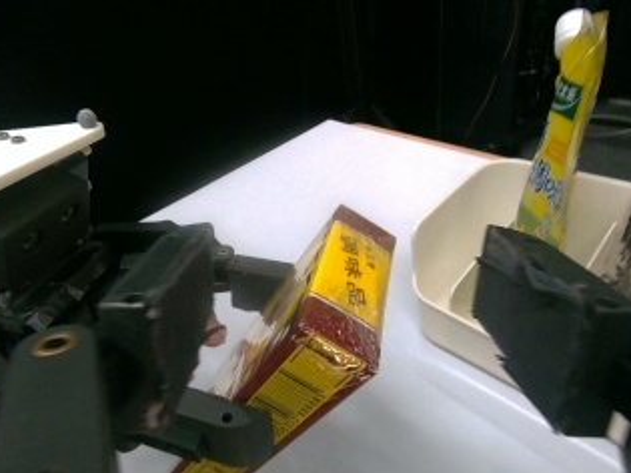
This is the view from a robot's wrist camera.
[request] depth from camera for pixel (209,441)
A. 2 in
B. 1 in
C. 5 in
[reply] C
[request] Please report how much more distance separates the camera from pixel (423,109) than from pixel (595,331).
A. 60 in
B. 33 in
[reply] A
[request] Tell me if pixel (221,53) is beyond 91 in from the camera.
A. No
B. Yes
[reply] A
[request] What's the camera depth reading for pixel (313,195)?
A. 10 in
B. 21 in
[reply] B
